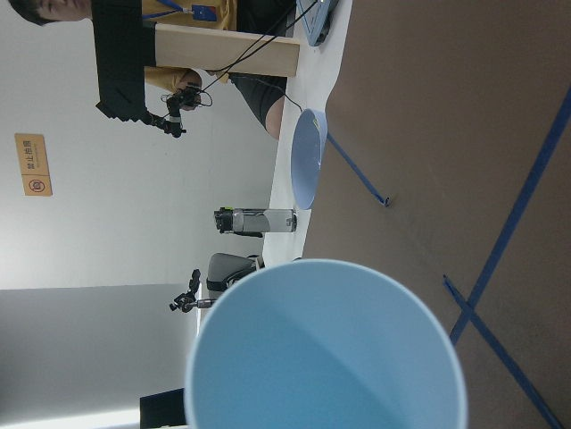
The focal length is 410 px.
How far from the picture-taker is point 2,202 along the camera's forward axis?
2.38 metres

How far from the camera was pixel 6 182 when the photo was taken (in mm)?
2338

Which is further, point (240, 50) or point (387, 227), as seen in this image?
point (240, 50)

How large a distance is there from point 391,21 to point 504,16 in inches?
7.30

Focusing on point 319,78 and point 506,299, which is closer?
point 506,299

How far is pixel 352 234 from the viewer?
588 mm

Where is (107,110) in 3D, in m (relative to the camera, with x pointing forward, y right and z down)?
(1.153, -0.496, -0.296)

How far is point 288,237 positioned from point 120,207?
1.66 m

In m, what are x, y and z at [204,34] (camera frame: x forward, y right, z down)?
(1.100, -0.215, -0.483)

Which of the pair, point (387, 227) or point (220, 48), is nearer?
point (387, 227)

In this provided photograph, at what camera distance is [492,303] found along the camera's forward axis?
333 mm

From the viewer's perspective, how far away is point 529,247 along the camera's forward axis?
298 millimetres

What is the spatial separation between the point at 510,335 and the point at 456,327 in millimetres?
64

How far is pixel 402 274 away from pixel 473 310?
0.11 metres

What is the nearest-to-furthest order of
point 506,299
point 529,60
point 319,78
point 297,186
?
point 529,60, point 506,299, point 297,186, point 319,78

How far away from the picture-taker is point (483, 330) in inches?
13.52

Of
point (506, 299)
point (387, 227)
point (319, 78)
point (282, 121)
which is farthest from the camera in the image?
point (282, 121)

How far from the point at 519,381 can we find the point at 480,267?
3.53 inches

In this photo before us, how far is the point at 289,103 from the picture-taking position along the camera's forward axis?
1.26 m

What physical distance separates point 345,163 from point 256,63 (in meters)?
0.67

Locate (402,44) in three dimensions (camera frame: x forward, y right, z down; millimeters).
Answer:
(459, 129, -191)

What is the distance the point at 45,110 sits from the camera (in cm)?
222.1

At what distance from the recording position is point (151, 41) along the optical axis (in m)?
1.08
